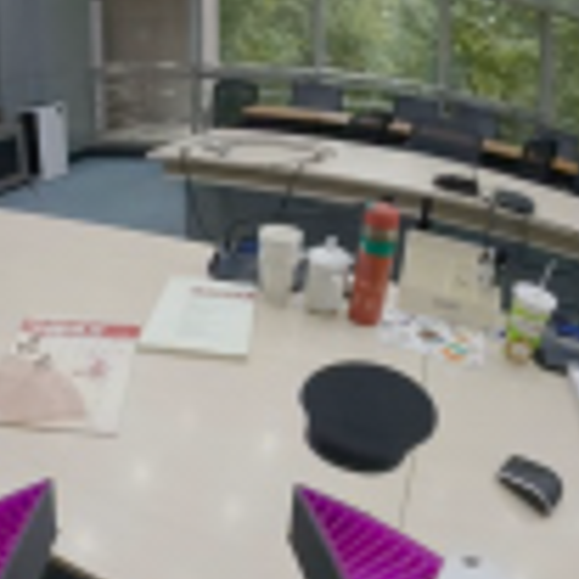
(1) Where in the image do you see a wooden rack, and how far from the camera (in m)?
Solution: Can't see any wooden rack.
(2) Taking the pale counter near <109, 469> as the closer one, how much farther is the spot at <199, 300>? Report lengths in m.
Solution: 0.39
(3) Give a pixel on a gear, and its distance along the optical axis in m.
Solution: Gear not visible.
